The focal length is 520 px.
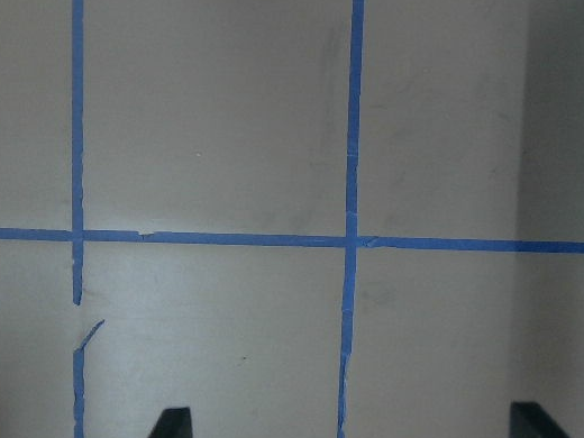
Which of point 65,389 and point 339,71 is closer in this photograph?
point 339,71

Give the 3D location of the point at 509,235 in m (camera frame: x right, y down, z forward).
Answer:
(0.194, 0.015, 0.457)

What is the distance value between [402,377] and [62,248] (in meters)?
0.332

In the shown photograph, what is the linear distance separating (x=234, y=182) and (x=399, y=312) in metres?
0.190

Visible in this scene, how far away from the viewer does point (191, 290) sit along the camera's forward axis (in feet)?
1.560

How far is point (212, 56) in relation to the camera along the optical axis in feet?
1.501

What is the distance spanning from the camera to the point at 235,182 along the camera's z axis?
1.527 ft

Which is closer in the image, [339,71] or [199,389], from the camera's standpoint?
[339,71]

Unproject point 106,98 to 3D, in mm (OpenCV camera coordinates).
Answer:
(-163, -106, 465)

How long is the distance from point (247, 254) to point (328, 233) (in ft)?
0.248

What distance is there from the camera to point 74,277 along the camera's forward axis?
480 mm

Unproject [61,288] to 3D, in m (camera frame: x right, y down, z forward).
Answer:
(-0.210, 0.063, 0.481)

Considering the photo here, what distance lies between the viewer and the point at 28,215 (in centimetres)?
47.7

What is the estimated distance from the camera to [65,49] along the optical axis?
0.463m

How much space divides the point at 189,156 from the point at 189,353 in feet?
0.589

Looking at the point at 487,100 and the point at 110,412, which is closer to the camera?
the point at 487,100

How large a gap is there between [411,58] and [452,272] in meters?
0.192

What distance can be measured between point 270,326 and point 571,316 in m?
0.274

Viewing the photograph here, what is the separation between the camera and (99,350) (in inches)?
19.07

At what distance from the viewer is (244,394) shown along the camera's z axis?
48.1 cm

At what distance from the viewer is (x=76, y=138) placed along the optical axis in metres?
0.469
